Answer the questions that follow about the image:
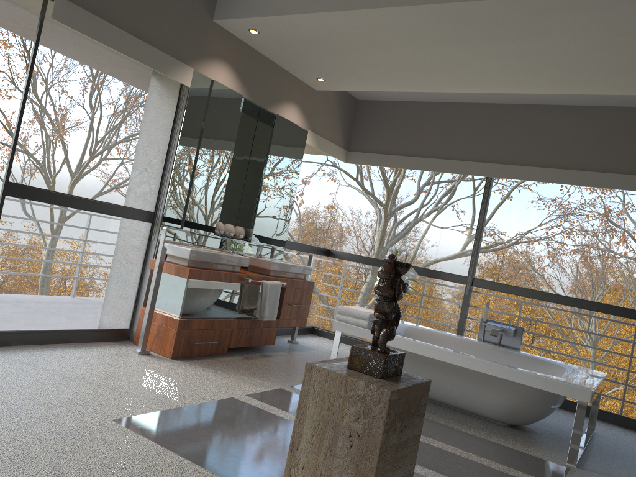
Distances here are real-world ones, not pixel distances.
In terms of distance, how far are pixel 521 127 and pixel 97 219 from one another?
452 cm

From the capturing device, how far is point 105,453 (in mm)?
2378

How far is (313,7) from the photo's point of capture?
4.15 meters

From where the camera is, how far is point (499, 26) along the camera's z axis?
376cm

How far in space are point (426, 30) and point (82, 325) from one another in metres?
5.93

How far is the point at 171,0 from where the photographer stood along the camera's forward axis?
4.30 meters

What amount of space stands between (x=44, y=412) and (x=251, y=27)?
11.1ft

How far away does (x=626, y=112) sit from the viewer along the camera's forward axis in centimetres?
535

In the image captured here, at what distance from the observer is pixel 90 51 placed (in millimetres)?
8636

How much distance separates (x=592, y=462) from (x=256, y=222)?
3.50 meters

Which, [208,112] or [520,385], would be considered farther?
[208,112]

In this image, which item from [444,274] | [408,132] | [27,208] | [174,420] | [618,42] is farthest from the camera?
[408,132]

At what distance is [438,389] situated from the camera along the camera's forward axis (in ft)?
14.4

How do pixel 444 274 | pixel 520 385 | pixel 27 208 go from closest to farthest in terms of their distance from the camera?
pixel 520 385
pixel 27 208
pixel 444 274

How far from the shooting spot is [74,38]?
8.21 meters

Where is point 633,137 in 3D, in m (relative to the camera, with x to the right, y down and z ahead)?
(3.03, -0.92, 5.29)

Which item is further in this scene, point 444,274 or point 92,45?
point 92,45

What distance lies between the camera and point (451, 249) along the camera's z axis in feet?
26.2

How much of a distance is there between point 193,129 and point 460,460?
3.26 meters

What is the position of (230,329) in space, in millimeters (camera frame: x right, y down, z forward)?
(-755, 835, 4767)

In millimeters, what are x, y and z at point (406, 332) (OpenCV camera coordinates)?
(845, 951, 5258)

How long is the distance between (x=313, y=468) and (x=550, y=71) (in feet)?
12.6

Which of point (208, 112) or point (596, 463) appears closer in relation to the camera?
point (596, 463)
